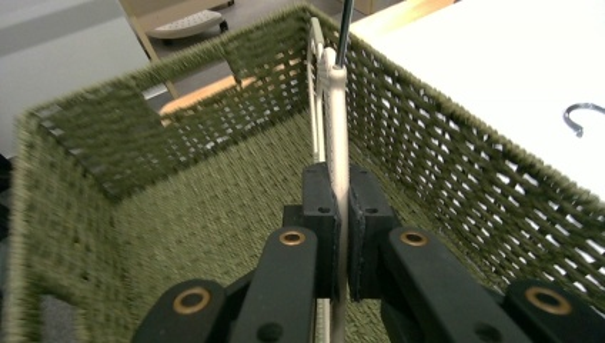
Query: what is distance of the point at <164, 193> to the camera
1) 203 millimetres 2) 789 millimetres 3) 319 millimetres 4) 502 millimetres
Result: 3) 319 millimetres
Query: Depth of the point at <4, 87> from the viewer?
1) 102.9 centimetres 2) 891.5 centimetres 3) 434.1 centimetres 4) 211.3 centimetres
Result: 1) 102.9 centimetres
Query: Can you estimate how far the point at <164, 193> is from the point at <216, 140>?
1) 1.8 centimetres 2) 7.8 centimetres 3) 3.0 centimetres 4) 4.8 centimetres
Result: 2) 7.8 centimetres
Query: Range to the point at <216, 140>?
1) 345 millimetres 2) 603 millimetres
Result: 1) 345 millimetres
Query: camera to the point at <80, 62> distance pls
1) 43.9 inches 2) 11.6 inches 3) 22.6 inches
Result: 1) 43.9 inches
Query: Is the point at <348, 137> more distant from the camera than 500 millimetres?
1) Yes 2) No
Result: 2) No
